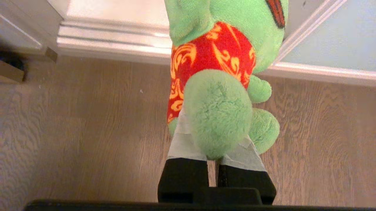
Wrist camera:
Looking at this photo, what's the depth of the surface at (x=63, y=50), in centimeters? 65.9
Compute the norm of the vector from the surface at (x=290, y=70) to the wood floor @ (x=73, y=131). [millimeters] 775
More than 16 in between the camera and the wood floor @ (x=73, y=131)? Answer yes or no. Yes
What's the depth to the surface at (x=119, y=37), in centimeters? 63.6
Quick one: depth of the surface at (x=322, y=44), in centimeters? 50.0
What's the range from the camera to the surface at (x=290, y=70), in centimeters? 66.0
